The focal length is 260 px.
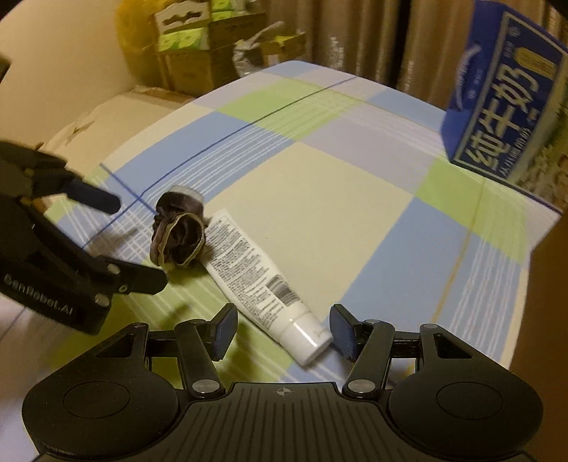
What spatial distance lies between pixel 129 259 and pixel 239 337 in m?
0.117

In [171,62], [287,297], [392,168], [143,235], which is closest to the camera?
[287,297]

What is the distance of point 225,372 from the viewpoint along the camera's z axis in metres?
0.153

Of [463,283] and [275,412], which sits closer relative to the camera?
[275,412]

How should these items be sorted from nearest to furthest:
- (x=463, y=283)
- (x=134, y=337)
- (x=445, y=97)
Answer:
(x=134, y=337)
(x=463, y=283)
(x=445, y=97)

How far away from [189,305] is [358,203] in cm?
16.7

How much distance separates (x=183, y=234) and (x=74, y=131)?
4.331 feet

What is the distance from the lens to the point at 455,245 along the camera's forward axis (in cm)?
20.7

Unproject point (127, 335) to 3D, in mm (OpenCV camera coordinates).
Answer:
(-53, 30, 76)

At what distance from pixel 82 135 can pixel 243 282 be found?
1247mm

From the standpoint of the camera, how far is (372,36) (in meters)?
0.944

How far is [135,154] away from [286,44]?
0.763 metres

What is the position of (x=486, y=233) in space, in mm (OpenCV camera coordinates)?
(209, -12, 216)

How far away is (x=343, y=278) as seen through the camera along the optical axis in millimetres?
191

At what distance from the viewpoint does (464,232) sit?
0.710 ft

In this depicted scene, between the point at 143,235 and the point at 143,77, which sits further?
the point at 143,77

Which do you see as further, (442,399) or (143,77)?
(143,77)

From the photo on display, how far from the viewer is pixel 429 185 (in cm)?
25.3

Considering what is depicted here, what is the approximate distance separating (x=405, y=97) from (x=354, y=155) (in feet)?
0.809

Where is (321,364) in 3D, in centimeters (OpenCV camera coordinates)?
(2.3, 7.5, 15.6)

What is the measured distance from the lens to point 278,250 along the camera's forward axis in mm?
205

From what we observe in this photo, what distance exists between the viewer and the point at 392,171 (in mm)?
264

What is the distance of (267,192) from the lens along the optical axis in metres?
0.242
